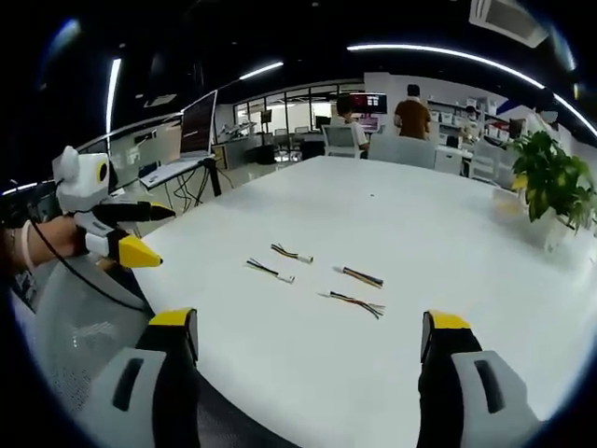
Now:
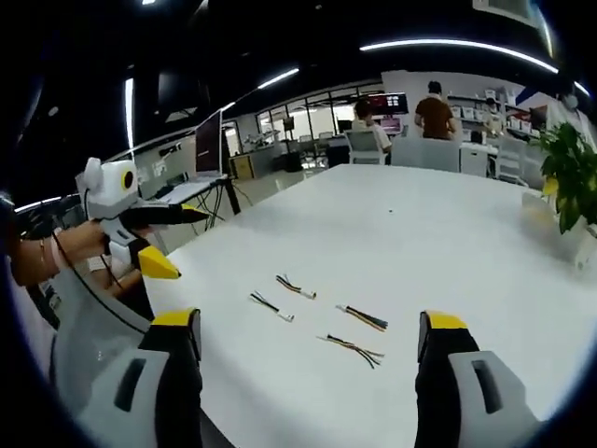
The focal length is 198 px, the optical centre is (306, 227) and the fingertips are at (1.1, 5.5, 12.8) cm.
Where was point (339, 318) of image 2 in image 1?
[337, 278]
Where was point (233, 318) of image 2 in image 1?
[231, 284]
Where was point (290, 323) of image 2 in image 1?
[291, 284]
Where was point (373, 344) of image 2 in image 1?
[373, 299]
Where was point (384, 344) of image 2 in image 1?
[383, 299]
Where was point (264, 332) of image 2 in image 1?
[264, 293]
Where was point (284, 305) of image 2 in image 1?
[283, 269]
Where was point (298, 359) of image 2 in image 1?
[303, 315]
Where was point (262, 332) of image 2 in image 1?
[262, 293]
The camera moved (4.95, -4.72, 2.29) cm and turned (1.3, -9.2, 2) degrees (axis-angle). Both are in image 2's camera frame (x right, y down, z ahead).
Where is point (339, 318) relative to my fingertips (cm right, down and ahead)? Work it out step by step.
In image 1: (337, 278)
Lens distortion: too large to triangulate
Depth: about 25.7 cm
Right of the camera: about 4.6 cm
Down from the camera: about 13.0 cm
Offset = (right, down, depth) - fingertips = (4.6, 13.0, 25.7) - (1.1, 5.5, 12.8) = (3.5, 7.5, 12.9) cm
Between the fingers? no
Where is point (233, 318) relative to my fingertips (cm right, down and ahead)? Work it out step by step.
In image 1: (231, 284)
Lens distortion: too large to triangulate
Depth: about 28.0 cm
Right of the camera: about -11.8 cm
Down from the camera: about 14.8 cm
Offset = (right, down, depth) - fingertips = (-11.8, 14.8, 28.0) - (1.1, 5.5, 12.8) = (-12.9, 9.3, 15.2) cm
Between the fingers? no
